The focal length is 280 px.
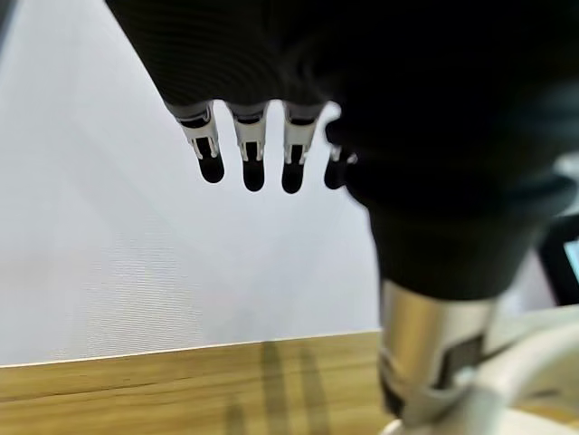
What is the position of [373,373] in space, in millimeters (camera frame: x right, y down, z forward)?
(33, 60, 121)

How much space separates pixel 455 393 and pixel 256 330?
0.108 meters

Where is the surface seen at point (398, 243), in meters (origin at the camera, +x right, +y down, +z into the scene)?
(0.018, 0.002, 0.050)

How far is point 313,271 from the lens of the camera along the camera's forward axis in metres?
0.183

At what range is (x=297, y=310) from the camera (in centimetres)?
16.9

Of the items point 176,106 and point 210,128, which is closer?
point 176,106

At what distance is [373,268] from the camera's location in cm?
19.6

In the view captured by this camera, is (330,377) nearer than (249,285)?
Yes

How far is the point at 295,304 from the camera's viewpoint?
0.170 metres

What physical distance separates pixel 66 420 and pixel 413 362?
0.358 ft

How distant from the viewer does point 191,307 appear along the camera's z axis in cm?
15.5

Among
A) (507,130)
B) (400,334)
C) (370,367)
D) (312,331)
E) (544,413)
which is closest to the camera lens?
(507,130)

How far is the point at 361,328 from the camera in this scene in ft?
0.569

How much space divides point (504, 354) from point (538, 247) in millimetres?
225

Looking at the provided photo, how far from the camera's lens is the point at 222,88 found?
69mm

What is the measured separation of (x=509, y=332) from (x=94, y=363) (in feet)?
0.458

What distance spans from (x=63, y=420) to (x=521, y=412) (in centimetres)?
14.3

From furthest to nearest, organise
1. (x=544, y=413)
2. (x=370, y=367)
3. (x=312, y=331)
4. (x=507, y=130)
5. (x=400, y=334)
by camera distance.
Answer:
1. (x=312, y=331)
2. (x=370, y=367)
3. (x=544, y=413)
4. (x=400, y=334)
5. (x=507, y=130)

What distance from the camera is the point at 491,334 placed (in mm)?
75

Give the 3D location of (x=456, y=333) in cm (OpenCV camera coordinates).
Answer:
(3.4, 2.1, 5.9)

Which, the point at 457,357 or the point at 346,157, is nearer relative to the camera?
the point at 457,357

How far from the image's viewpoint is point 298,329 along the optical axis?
16.4 centimetres

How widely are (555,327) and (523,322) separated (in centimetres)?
2.1
